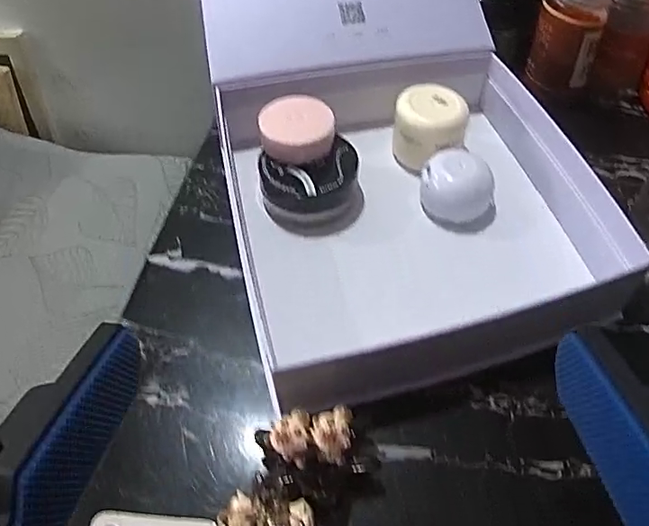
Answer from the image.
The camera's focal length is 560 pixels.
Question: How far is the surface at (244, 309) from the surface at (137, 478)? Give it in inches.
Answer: 4.8 inches.

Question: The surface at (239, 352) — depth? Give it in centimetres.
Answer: 32.0 centimetres.

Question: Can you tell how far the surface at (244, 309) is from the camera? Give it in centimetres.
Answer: 33.7 centimetres.

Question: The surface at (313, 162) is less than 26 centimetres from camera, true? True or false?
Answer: False.

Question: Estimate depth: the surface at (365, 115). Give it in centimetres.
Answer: 42.7 centimetres.

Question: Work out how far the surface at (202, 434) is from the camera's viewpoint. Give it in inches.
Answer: 11.4 inches.

